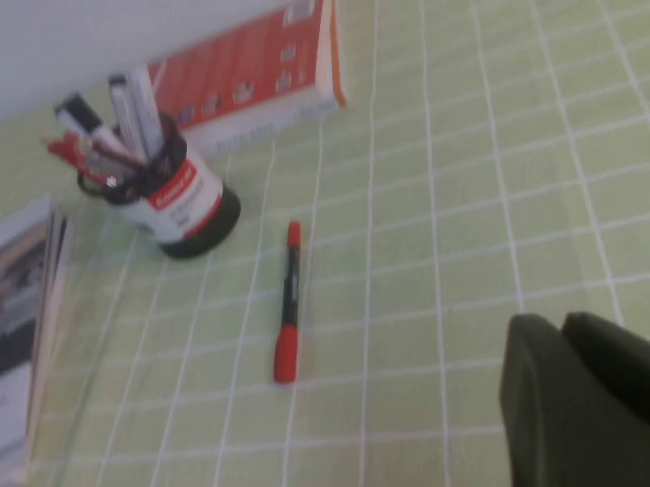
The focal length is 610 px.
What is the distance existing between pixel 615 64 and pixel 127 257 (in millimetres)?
425

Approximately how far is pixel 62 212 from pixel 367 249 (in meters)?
0.391

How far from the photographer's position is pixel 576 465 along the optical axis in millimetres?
70

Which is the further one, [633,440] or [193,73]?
[193,73]

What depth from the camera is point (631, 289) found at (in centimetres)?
32.8

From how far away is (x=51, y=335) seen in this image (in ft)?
1.754

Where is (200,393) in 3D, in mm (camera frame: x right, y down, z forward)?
(-79, 98, 421)

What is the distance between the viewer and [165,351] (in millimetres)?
461

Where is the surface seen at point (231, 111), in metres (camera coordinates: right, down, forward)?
(-0.080, -0.131, 0.576)

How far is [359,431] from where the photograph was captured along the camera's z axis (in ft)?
1.145

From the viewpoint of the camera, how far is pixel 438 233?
1.348 feet

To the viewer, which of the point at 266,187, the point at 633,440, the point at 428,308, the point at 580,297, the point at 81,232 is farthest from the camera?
the point at 81,232

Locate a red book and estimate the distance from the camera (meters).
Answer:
(248, 71), 0.607 meters

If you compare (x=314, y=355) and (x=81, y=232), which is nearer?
(x=314, y=355)

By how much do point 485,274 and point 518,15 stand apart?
266mm

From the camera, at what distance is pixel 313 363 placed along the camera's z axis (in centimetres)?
39.3

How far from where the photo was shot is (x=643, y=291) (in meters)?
0.325

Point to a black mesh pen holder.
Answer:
(186, 207)

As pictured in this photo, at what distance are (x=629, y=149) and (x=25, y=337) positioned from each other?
46.8 cm
